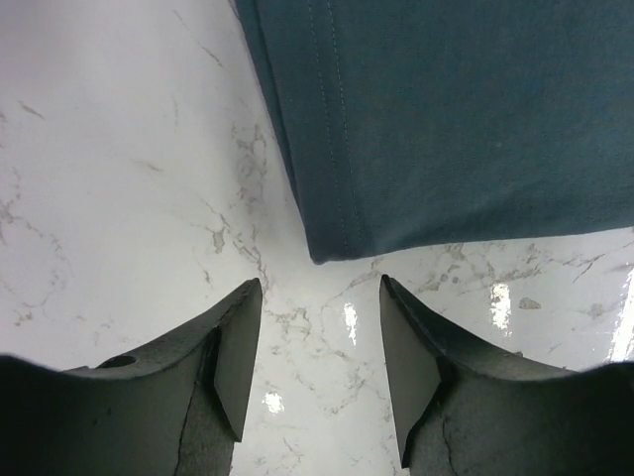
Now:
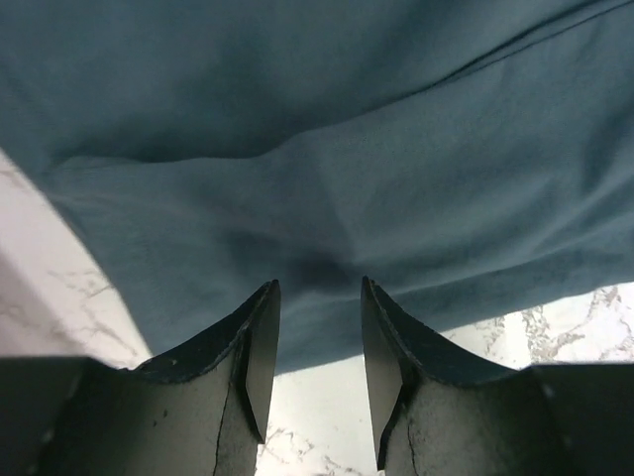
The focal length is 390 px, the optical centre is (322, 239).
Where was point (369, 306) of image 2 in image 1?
on the gripper
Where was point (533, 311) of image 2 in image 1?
out of view
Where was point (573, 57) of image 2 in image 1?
out of view
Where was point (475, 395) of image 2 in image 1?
on the gripper
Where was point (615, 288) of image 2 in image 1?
out of view
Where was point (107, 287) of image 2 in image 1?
out of view
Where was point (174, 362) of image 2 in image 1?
on the gripper
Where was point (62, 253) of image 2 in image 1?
out of view
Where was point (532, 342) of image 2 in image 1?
out of view
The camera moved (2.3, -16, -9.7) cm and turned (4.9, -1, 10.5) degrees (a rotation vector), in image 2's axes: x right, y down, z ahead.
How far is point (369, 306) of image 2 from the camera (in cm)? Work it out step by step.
Same point in image 1: it moves with the camera, so can't triangulate
Depth ≈ 12.0 cm
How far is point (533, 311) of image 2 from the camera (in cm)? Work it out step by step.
Same point in image 1: out of view, so can't triangulate
Depth ≈ 19.4 cm
